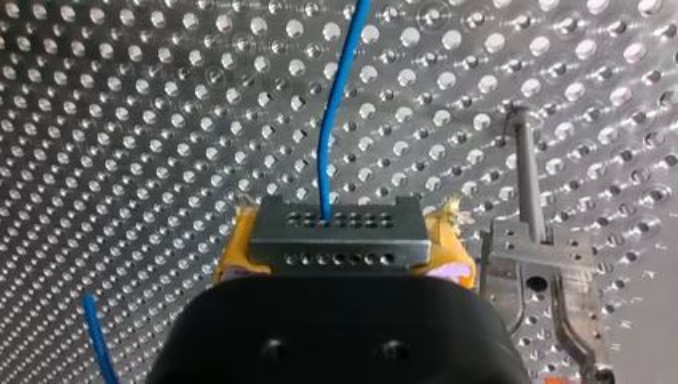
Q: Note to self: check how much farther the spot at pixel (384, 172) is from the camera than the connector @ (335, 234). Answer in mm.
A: 164
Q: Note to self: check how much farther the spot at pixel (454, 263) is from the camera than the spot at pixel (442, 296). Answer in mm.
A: 36
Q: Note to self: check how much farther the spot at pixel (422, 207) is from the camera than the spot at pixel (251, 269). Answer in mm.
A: 165
